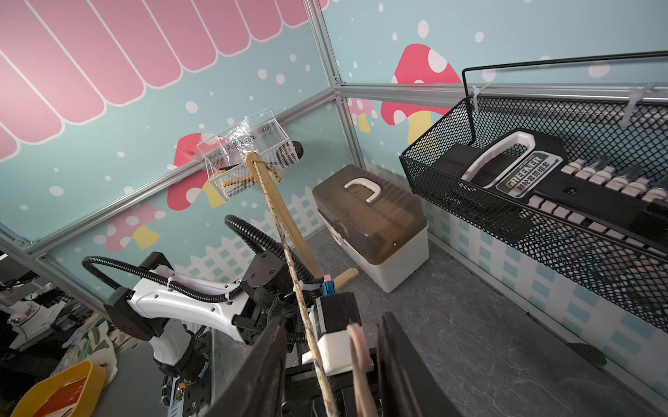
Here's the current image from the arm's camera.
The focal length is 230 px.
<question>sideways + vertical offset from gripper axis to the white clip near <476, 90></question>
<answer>right by 0.223 m, then up by 0.071 m</answer>
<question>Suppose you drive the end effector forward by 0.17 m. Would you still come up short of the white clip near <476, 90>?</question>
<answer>yes</answer>
